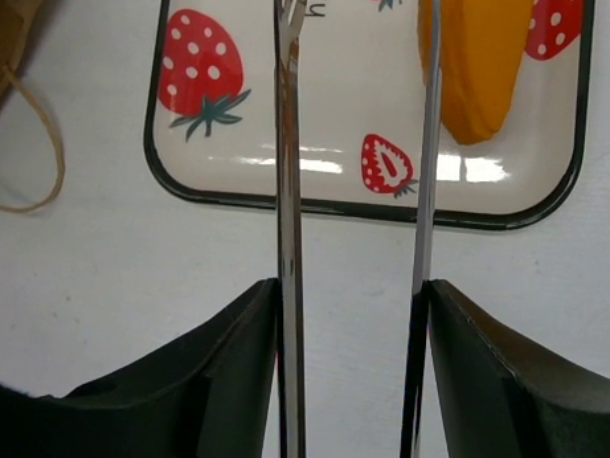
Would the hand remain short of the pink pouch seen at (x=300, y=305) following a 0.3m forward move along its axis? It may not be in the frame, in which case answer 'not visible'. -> not visible
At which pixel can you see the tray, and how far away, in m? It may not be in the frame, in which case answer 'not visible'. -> (x=175, y=163), 0.340m
